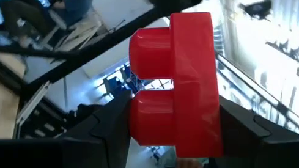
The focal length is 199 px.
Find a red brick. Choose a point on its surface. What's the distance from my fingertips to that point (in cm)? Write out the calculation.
Where the fingertips would meet: at (170, 99), depth ≈ 11.0 cm
Red brick: at (176, 85), depth ≈ 8.3 cm
Forward = object depth − fingertip depth = 8.3 − 11.0 = -2.7 cm
Right of the fingertips ≈ 0.0 cm
Down from the fingertips ≈ -1.1 cm
Distance = √(forward² + right² + down²) = √((-2.7)² + 0.0² + (-1.1)²) = 2.9 cm
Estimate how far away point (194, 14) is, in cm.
8.9
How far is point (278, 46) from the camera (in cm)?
219.5
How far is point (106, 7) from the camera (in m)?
4.611
